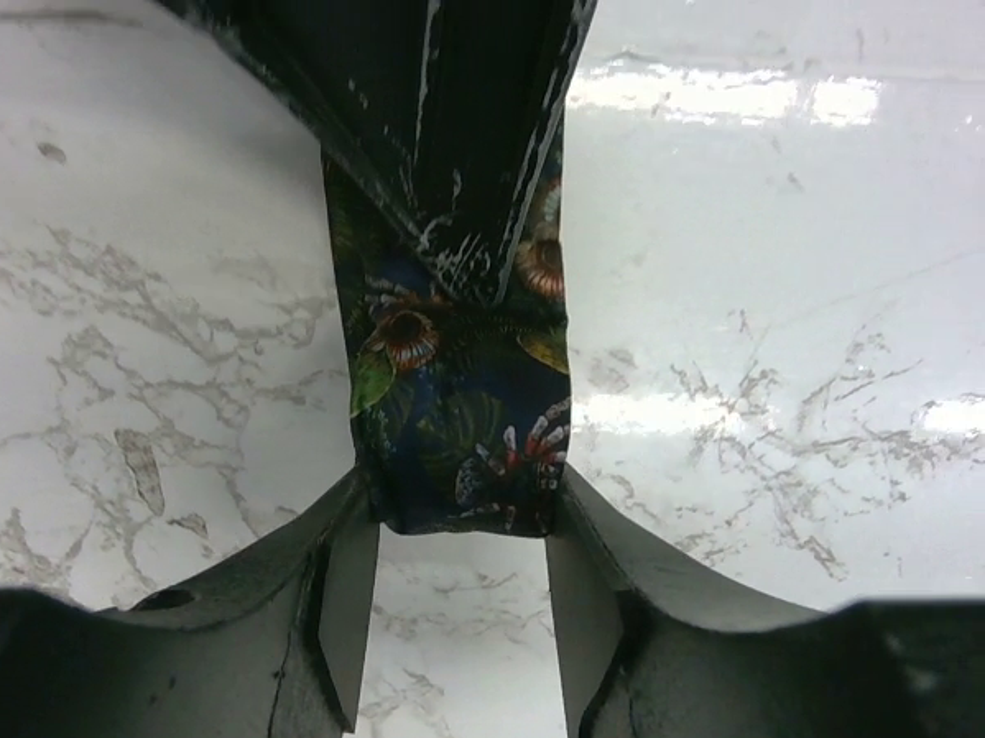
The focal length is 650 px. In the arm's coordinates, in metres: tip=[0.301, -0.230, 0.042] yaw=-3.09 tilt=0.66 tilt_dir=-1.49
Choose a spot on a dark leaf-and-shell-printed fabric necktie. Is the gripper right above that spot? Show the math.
Dark leaf-and-shell-printed fabric necktie: pixel (461, 403)
Spot straight below the gripper: (461, 478)
Offset right in the image ≈ 0.001 m
Offset up in the image ≈ 0.021 m
Image right, in the arm's axes = (cos(yaw), sin(yaw)) = (cos(-3.09), sin(-3.09)) = (-0.999, -0.052)
Image up, in the arm's axes = (-sin(yaw), cos(yaw)) = (0.052, -0.999)
Move = offset right × image right + offset up × image up = 0.001 × (-0.999, -0.052) + 0.021 × (0.052, -0.999) = (0.000, -0.021) m
Goal = tip + move = (0.301, -0.230) + (0.000, -0.021) = (0.301, -0.251) m
Distance to move = √(0.000² + (-0.021)²) = 0.021 m
Lined up (within 0.02 m)? 0.021 ≥ 0.02, so no
